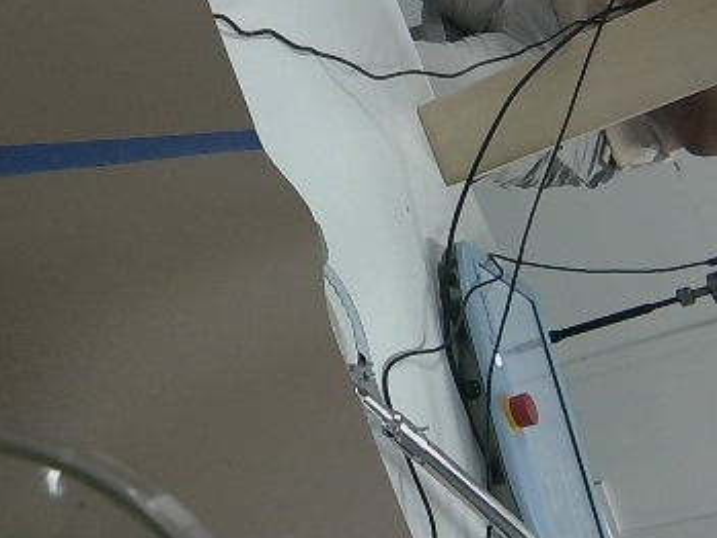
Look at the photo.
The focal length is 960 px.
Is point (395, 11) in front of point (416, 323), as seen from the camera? no
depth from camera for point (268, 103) 706 mm
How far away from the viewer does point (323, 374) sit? 422 mm
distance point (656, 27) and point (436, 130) 236 mm
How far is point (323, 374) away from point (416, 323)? 406 mm
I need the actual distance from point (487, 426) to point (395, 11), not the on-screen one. 501 mm
